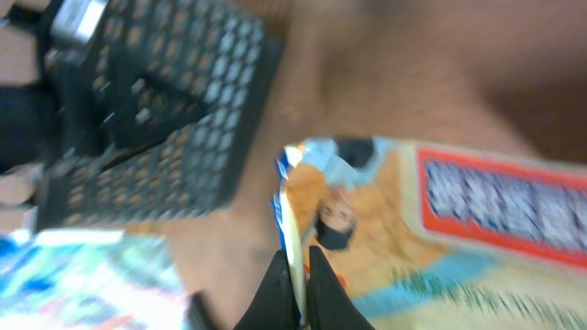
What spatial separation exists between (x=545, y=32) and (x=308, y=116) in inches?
9.91

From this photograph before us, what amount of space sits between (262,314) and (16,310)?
1.088m

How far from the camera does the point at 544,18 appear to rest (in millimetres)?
208

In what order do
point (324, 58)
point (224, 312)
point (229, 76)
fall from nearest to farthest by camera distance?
point (324, 58)
point (229, 76)
point (224, 312)

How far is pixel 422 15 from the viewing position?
287mm

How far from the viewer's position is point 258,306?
0.200ft

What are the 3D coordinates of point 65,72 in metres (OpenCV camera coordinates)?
(-0.138, -0.056, 0.180)

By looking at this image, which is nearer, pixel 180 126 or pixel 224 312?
pixel 180 126

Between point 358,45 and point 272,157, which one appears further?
point 272,157

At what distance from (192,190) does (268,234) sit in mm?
144

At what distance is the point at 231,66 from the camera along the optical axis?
43.5cm

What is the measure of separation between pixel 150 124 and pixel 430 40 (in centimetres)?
25.3

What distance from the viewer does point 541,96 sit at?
0.202 metres

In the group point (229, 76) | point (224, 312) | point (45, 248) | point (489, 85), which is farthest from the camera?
point (45, 248)

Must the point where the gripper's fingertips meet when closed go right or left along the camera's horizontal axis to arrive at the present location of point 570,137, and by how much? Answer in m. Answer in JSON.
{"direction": "right", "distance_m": 0.178}

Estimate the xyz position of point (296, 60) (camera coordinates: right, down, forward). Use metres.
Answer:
(0.009, -0.154, 0.447)

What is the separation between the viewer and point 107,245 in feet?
2.824

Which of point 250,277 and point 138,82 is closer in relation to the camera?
point 138,82

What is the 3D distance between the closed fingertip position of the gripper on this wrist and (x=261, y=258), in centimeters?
36.5

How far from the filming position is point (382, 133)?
0.992 feet

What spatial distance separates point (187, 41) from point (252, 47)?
9.9 centimetres

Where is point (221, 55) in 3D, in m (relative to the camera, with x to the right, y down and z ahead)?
(-0.098, -0.153, 0.420)

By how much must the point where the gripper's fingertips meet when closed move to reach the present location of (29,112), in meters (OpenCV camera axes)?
(-0.163, -0.067, 0.089)

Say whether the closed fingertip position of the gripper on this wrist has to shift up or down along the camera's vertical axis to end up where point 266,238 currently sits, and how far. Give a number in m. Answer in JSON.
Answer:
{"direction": "down", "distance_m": 0.076}

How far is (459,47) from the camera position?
9.94 inches

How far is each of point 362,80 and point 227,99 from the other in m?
0.209

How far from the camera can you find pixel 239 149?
0.505 meters
